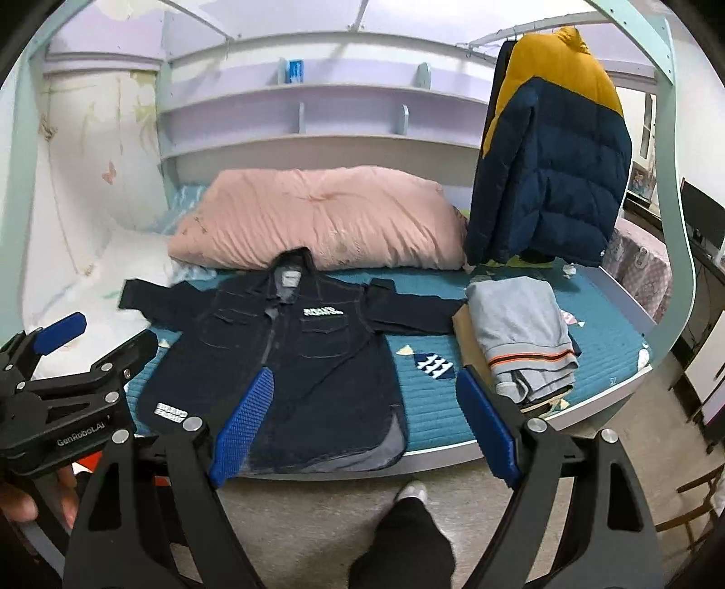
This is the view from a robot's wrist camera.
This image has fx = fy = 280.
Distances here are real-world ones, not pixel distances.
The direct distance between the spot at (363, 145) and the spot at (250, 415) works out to 51.3 inches.
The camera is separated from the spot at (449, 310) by 28.3 inches.
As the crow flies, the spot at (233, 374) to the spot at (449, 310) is 21.7 inches.
